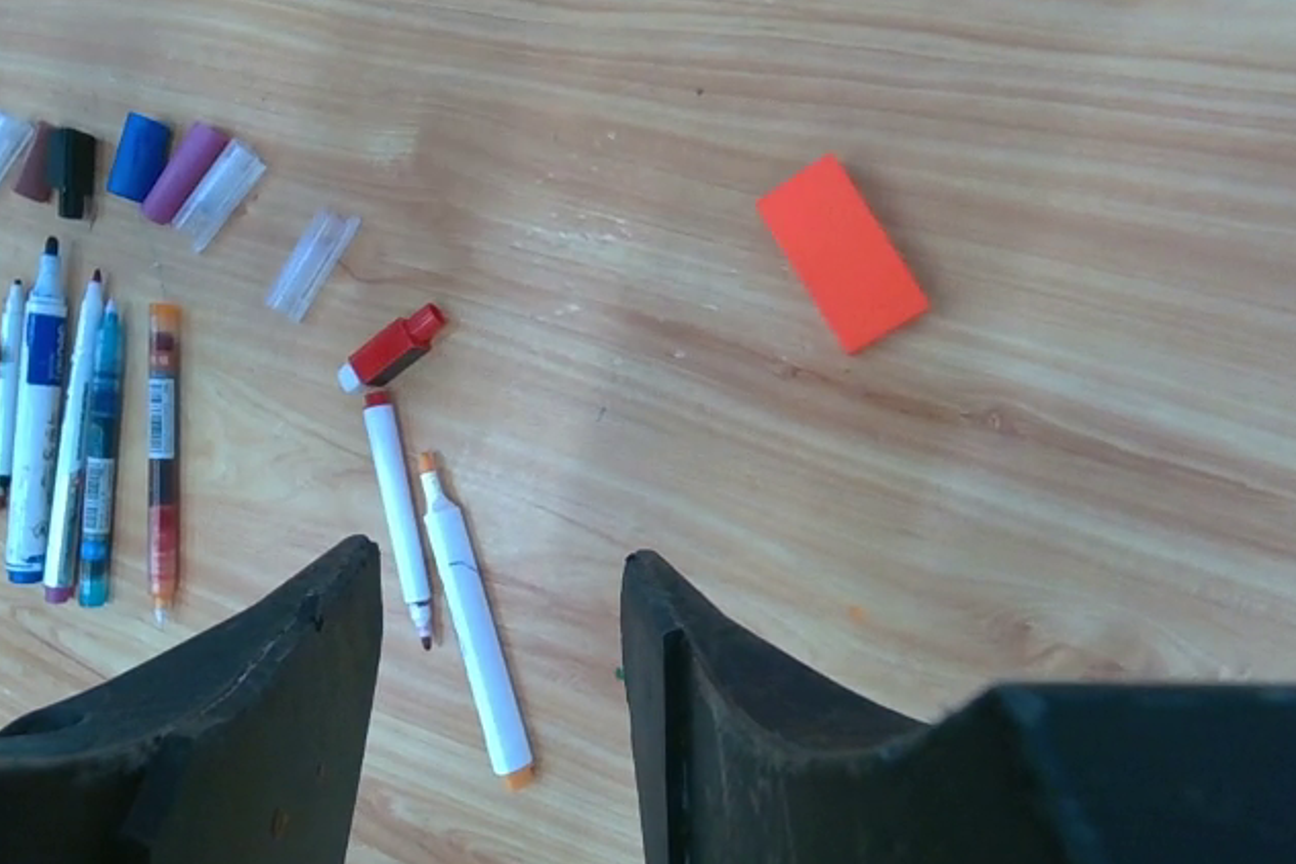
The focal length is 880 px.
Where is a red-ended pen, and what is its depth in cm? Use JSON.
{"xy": [164, 316], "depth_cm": 32.8}
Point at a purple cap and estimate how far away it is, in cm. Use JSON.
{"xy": [201, 144], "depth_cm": 31.7}
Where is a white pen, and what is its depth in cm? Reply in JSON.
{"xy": [68, 461], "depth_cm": 34.4}
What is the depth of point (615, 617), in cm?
27.6
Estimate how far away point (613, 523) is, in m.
0.275
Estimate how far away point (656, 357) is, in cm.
26.9
